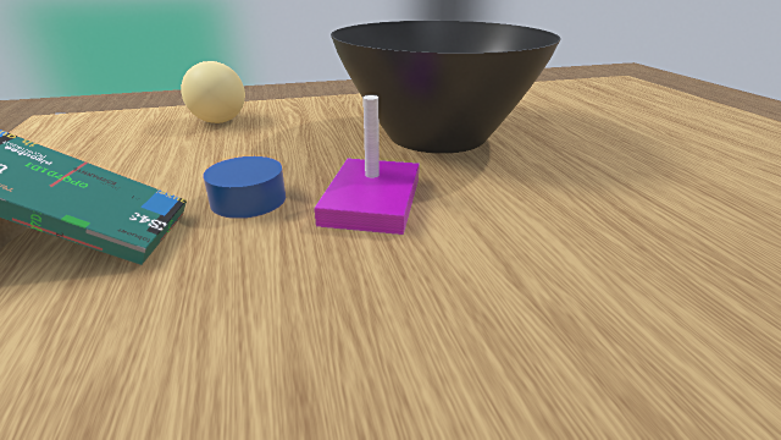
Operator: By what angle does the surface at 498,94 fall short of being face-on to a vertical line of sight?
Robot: 62°
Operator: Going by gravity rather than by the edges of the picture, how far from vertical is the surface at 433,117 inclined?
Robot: 31°
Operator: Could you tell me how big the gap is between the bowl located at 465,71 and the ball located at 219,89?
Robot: 13cm
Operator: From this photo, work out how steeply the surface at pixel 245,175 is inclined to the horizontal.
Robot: 0°
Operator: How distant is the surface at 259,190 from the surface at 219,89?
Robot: 21cm
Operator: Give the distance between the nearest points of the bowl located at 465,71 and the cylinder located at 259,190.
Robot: 11cm
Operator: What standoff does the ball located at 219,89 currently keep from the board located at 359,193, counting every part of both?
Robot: 18cm
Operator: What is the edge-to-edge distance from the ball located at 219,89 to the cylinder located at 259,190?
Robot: 15cm
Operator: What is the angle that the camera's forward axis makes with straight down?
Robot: 60°
